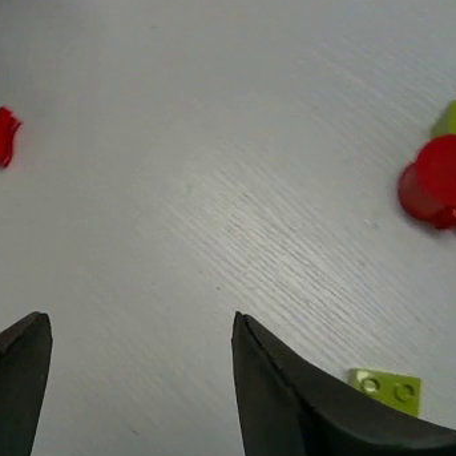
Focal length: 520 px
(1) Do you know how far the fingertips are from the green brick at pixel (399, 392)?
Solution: 6.6 inches in a straight line.
